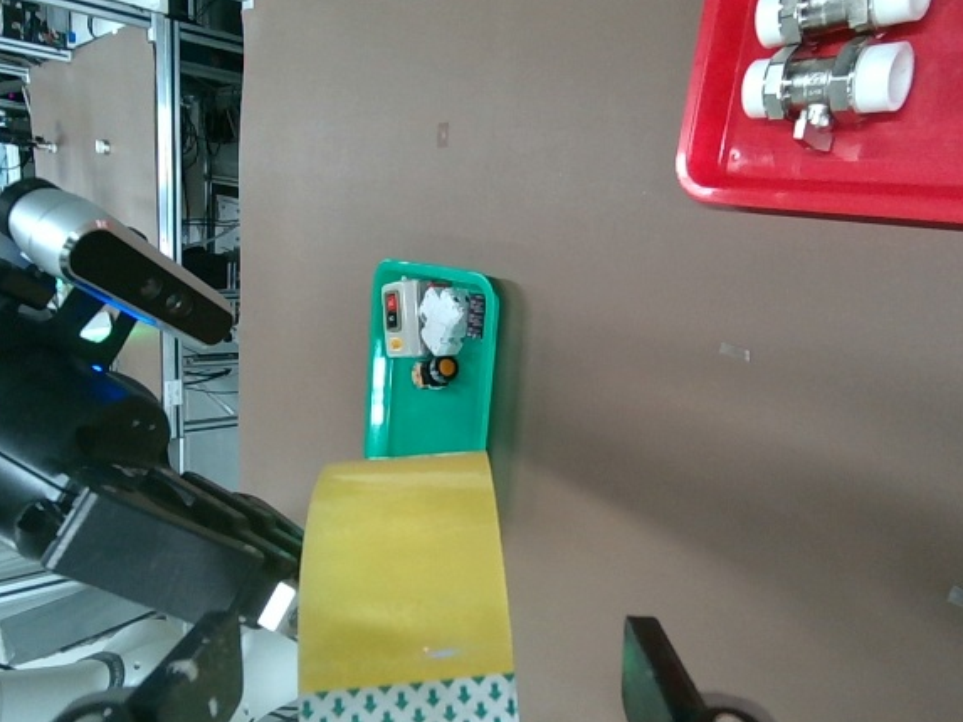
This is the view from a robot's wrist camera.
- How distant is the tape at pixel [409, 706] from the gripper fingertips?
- 1.9cm.
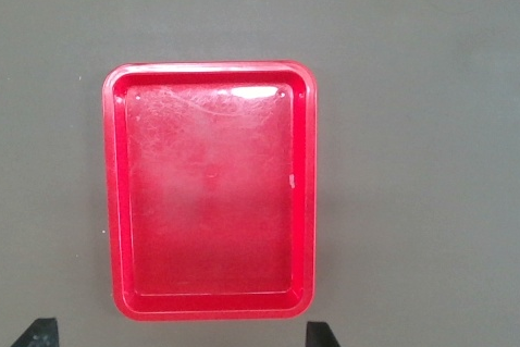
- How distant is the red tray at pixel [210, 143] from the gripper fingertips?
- 40.5cm.
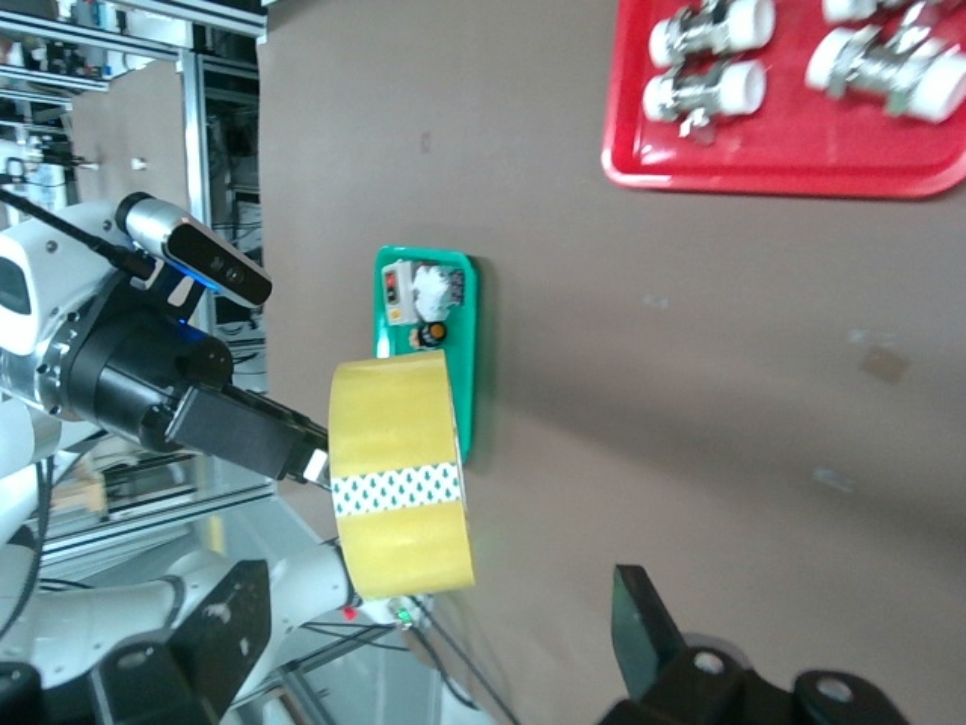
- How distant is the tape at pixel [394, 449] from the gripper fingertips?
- 8.5cm.
